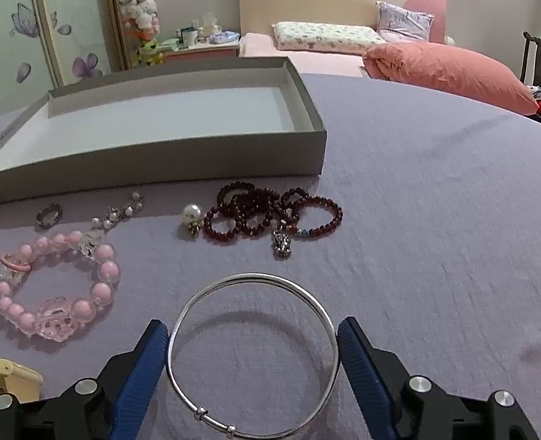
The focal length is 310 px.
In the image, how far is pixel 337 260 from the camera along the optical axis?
0.16m

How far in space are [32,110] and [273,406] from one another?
0.41 m

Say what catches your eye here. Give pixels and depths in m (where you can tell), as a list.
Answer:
- thin silver bangle (254, 355)
- shallow grey cardboard tray (153, 169): 0.198 m

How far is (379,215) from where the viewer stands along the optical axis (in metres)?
0.19

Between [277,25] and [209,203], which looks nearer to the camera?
[209,203]

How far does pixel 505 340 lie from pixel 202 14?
2.27m

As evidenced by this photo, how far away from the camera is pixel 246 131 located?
26.0cm

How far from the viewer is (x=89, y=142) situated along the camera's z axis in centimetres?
26.2

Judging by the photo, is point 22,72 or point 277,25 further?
point 277,25

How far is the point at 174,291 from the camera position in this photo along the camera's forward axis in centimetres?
14.7

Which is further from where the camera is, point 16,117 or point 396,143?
point 16,117

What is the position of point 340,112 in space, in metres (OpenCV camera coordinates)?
(0.071, -0.109, 0.297)

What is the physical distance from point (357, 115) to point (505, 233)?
180 millimetres

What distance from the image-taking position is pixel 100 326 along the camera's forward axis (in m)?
0.13

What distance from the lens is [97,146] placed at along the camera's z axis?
0.26 m

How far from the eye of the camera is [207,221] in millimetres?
178

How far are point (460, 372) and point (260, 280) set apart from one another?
0.358 feet

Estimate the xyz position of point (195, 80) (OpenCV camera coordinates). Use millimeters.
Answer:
(-87, -169, 340)
